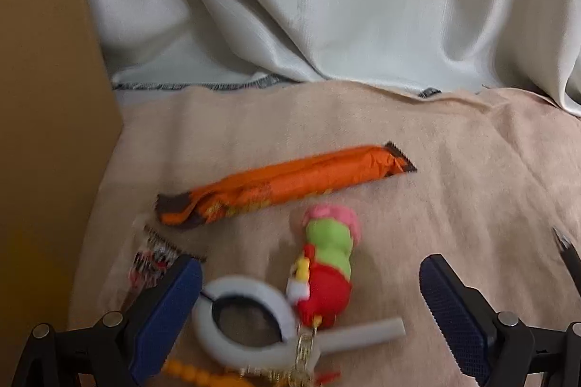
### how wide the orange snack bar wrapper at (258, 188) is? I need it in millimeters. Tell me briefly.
To grasp the orange snack bar wrapper at (258, 188), the gripper must open about 20mm.

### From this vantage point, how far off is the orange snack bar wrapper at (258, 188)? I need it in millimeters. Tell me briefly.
In camera coordinates, the orange snack bar wrapper at (258, 188) has a depth of 142mm.

